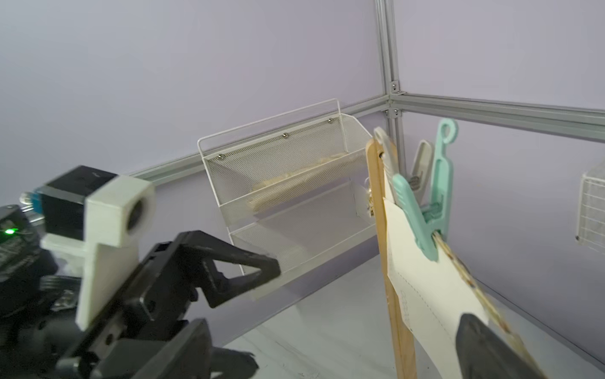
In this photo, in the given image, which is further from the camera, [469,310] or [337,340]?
[337,340]

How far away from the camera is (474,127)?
53.9cm

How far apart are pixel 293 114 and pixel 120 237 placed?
0.515 meters

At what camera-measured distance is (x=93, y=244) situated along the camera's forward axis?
0.171 meters

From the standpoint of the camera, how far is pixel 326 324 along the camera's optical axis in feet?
2.208

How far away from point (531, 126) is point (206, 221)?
630mm

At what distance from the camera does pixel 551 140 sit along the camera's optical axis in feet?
1.373

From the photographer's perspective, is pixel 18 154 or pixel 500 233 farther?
pixel 500 233

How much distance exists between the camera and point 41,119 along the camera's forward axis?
1.630ft

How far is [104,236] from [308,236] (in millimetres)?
560

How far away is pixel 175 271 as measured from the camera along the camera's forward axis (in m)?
0.237

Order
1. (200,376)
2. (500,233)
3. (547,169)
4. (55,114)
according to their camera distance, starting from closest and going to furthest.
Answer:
(200,376), (547,169), (55,114), (500,233)

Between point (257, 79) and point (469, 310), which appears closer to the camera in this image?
point (469, 310)

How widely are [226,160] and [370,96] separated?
0.382 meters

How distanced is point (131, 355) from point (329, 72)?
0.603 metres

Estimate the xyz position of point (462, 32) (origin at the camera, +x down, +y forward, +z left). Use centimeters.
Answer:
(-27.3, 49.2, -30.0)

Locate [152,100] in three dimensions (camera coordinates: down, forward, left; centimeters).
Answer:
(-15.4, 54.2, 26.8)

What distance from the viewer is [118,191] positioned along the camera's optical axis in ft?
0.570

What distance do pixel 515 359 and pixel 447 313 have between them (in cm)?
10.9

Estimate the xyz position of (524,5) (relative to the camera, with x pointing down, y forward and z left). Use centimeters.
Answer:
(-25.8, 38.5, -33.6)

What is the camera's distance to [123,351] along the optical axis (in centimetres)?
17.8

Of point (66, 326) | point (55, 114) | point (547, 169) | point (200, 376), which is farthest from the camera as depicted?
point (55, 114)

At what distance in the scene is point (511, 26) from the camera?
412 mm
